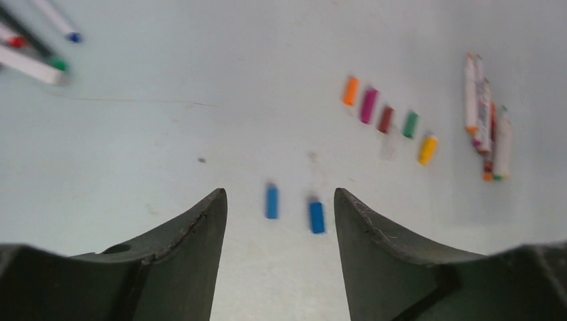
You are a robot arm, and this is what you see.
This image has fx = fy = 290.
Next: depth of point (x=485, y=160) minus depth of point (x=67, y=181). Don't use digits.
six inches

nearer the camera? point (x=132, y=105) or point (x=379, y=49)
point (x=132, y=105)

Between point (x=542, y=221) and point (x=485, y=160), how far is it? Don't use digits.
six inches

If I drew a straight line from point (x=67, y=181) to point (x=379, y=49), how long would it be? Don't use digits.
fourteen inches

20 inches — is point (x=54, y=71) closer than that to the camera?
yes

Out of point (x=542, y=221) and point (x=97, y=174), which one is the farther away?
point (x=542, y=221)

